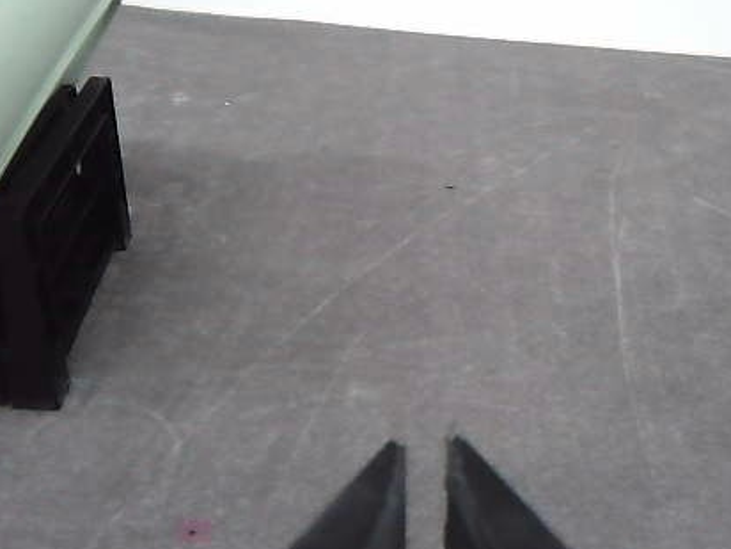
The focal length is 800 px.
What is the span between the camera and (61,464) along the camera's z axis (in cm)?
27.5

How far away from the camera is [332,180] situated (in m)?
0.460

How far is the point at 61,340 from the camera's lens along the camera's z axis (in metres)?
0.304

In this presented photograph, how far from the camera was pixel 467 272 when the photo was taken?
1.276 feet

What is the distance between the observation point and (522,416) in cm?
30.5

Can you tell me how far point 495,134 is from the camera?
1.754ft

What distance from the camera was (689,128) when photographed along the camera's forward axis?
56.7 centimetres

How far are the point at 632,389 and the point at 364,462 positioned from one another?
118 mm

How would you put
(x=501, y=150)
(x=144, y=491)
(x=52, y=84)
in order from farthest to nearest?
1. (x=501, y=150)
2. (x=144, y=491)
3. (x=52, y=84)

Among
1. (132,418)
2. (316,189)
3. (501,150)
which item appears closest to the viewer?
(132,418)

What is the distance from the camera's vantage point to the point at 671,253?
41.7 cm

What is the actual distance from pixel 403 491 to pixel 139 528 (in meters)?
0.165

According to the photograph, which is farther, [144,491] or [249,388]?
[249,388]

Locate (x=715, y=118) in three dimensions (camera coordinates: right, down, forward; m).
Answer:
(0.264, -0.118, 0.589)

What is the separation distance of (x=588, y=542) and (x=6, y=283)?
0.206 meters

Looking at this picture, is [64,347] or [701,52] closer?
[64,347]

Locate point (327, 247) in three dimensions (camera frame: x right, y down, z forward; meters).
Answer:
(-0.019, -0.013, 0.400)

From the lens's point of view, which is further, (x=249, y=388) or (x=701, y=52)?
(x=701, y=52)

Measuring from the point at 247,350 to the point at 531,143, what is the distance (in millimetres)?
277

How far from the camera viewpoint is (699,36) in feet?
2.289

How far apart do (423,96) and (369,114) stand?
0.057 meters

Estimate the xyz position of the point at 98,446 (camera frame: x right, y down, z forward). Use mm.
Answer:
(-90, 59, 282)

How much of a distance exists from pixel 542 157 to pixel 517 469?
27.3cm
